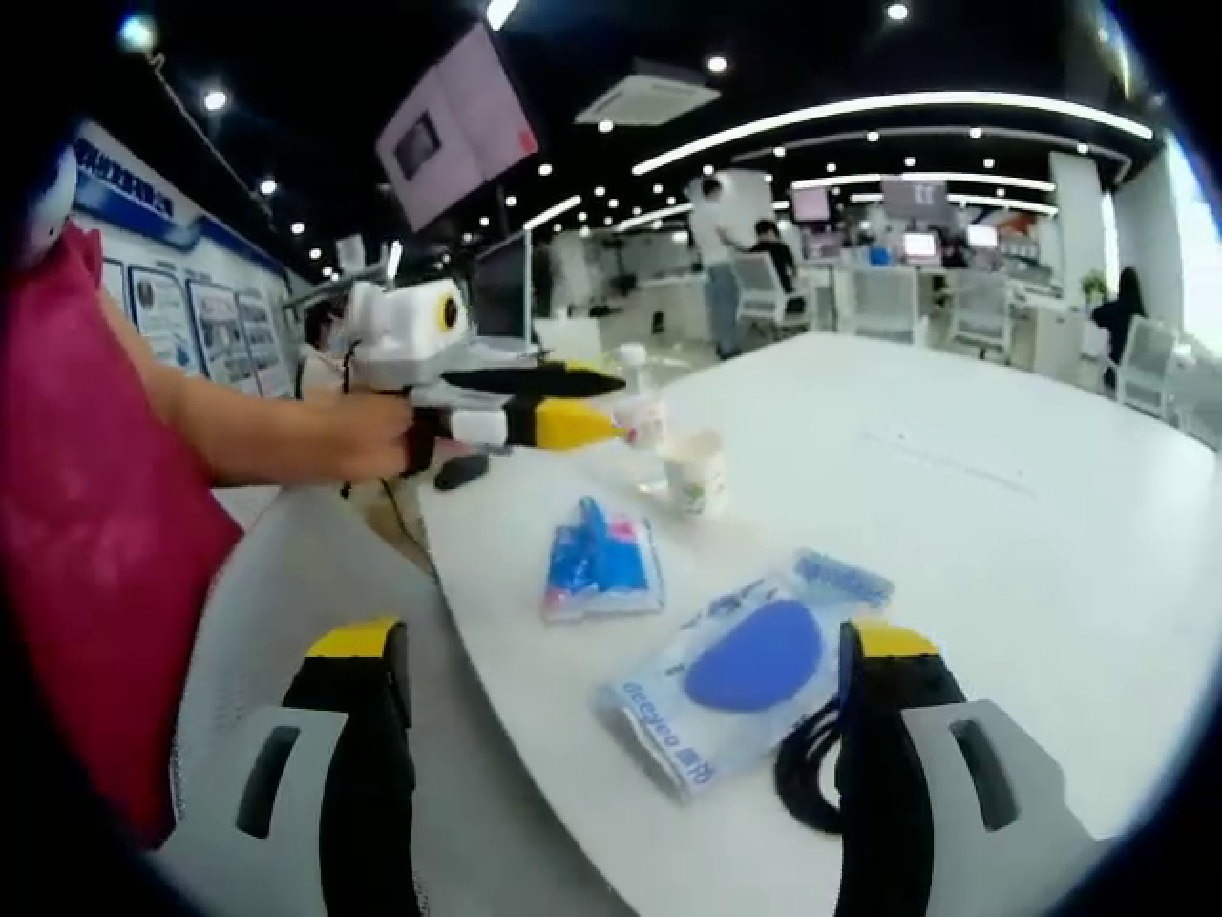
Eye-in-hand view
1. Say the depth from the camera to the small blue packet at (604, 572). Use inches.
13.3
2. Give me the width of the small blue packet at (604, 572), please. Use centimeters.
10.4
